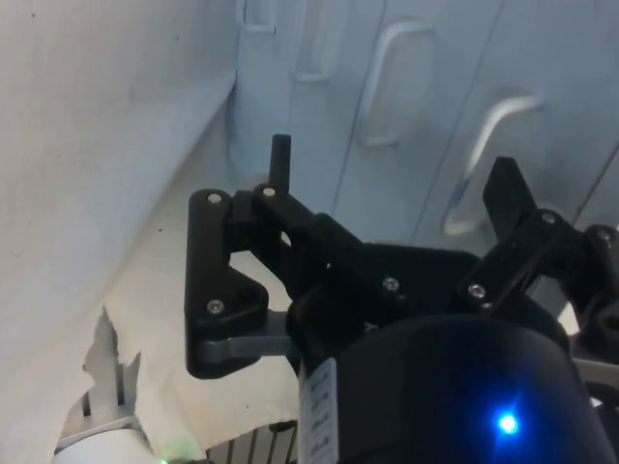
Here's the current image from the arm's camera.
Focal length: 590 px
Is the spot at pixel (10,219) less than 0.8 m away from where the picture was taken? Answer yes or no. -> yes
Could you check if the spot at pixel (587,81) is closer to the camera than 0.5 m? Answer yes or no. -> yes
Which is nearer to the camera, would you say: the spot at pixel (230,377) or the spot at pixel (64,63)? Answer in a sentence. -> In this photo, of the spot at pixel (230,377) and the spot at pixel (64,63), the one closer to the camera is the spot at pixel (64,63).
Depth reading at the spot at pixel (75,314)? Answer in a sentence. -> In camera coordinates, the spot at pixel (75,314) has a depth of 0.572 m.
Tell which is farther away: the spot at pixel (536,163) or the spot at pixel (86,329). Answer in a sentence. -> Out of the spot at pixel (536,163) and the spot at pixel (86,329), the one further from the camera is the spot at pixel (86,329).
